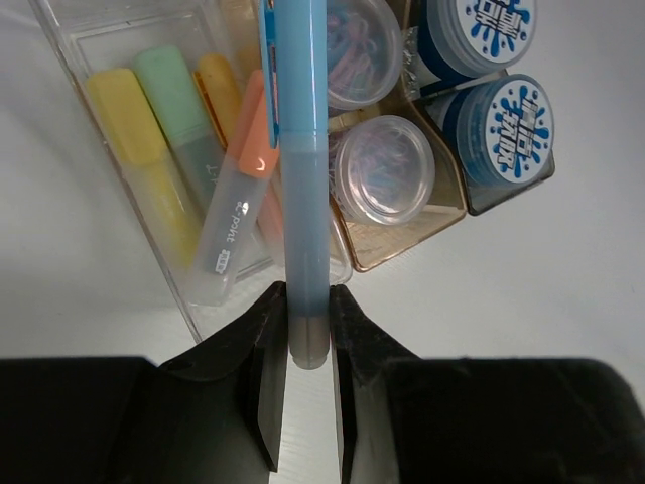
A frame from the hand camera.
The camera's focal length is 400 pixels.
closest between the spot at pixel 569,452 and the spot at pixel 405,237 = The spot at pixel 569,452
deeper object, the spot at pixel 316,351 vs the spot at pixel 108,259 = The spot at pixel 108,259
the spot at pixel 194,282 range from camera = 194 millimetres
